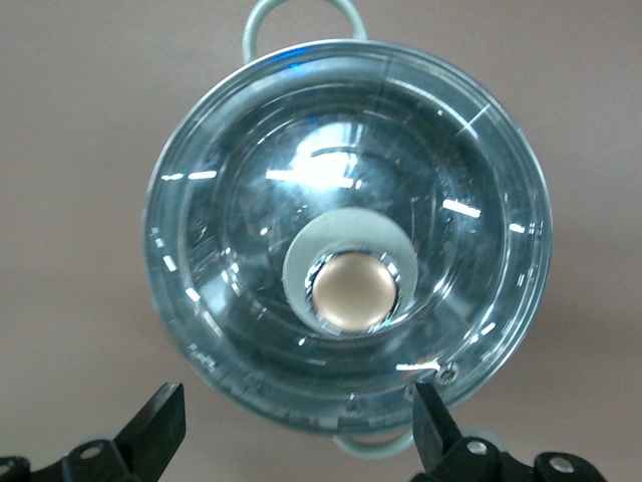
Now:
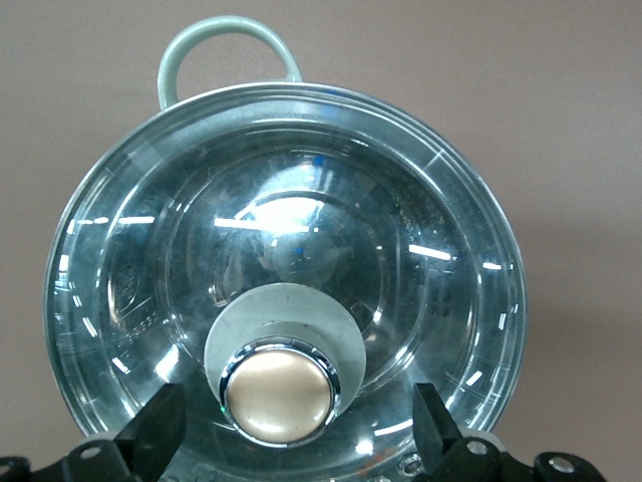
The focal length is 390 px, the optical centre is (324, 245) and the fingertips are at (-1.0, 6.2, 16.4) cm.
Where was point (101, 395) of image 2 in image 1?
[178, 316]
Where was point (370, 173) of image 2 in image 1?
[411, 131]
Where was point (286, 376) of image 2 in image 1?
[361, 276]
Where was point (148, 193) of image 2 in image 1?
[219, 145]
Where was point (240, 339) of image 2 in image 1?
[316, 253]
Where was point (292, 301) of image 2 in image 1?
[360, 223]
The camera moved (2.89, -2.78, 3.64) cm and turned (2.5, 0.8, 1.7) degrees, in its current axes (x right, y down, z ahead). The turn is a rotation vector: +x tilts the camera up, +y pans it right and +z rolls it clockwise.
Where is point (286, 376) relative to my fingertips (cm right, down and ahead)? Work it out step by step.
Same point in image 1: (361, 276)
Lens distortion: small
Without the rotation = (361, 276) rotated by (-2.5, -0.8, -1.7) degrees = (357, 292)
Parallax in y = 292 - 376 = -84 px
Pixels from centre = 292 - 245 = 47 px
Depth = (focal length × move down - pixels from centre × move ahead) / parallax = (390 × (-2.78) - 47 × 3.64) / (-84) = (-1084.2 - 171.08) / (-84) = -1255.28 / (-84) = 14.9 cm
Right of the camera = (x - centre x) × depth / focal length = (286 - 324) × 14.9 / 390 = -1.5 cm
Down from the camera = (y - centre y) × depth / focal length = (376 - 245) × 14.9 / 390 = 5.0 cm
Offset = (right, down, depth) - fingertips = (-1.5, 5.0, 14.9) - (-1.0, 6.2, 16.4) = (-0.5, -1.2, -1.5) cm
Between the fingers? maybe
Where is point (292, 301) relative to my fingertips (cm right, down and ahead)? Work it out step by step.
Same point in image 1: (360, 223)
Lens distortion: small
Without the rotation = (360, 223) rotated by (-2.5, -0.8, -1.7) degrees = (354, 239)
Parallax in x = 354 - 292 = 62 px
Pixels from centre = 354 - 324 = 30 px
Depth = (focal length × move right - pixels from centre × move ahead) / parallax = (390 × 2.89 - 30 × 3.64) / 62 = (1127.1 - 109.2) / 62 = 1017.9 / 62 = 16.4 cm
Right of the camera = (x - centre x) × depth / focal length = (292 - 324) × 16.4 / 390 = -1.3 cm
Down from the camera = (y - centre y) × depth / focal length = (301 - 245) × 16.4 / 390 = 2.4 cm
Offset = (right, down, depth) - fingertips = (-1.3, 2.4, 16.4) - (-1.0, 6.2, 16.4) = (-0.3, -3.8, 0.0) cm
Between the fingers? no
